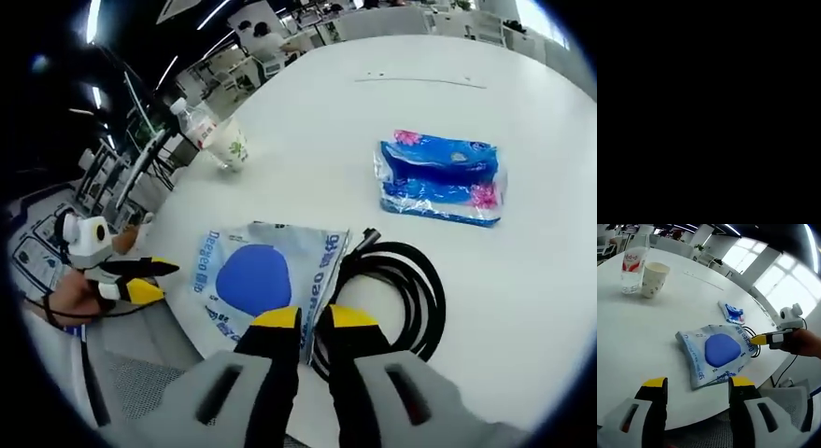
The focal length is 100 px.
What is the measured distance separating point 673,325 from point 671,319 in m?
0.015

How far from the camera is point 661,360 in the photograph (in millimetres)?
146

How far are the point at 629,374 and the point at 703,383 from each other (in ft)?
0.397

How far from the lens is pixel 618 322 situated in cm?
12.4

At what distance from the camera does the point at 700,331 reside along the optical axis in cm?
22.2

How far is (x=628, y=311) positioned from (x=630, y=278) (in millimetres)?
81

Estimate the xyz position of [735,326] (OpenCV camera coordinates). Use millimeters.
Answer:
(78, -30, 288)

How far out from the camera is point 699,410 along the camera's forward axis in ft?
0.432

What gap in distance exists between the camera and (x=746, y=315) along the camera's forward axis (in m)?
0.555

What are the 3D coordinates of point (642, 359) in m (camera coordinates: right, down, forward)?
(-0.104, 0.038, 0.125)

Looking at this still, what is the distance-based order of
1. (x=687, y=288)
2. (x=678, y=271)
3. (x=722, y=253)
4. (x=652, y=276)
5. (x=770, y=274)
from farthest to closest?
(x=722, y=253), (x=770, y=274), (x=678, y=271), (x=687, y=288), (x=652, y=276)

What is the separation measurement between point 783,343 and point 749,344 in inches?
4.11

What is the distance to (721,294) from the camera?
0.511 metres

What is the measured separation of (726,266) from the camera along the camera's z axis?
3.198 m

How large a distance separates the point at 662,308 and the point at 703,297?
193 mm

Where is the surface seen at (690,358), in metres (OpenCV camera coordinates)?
(-0.031, 0.039, 0.166)

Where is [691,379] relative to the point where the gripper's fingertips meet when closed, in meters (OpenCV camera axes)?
(-0.012, 0.025, 0.032)

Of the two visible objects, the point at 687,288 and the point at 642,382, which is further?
the point at 687,288

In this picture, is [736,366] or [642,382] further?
[736,366]

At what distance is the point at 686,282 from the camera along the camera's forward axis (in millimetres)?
370

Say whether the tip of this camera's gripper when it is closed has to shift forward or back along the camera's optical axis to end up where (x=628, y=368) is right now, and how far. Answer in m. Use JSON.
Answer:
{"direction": "back", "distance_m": 0.020}

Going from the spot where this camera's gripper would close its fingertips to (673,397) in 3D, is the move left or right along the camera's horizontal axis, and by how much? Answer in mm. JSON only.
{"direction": "left", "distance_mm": 36}

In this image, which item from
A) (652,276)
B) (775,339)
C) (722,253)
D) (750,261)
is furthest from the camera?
(722,253)

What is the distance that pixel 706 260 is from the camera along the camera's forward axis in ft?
8.417

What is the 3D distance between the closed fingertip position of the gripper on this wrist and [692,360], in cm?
4.2

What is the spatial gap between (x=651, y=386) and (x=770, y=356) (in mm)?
555

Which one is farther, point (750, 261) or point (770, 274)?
point (750, 261)
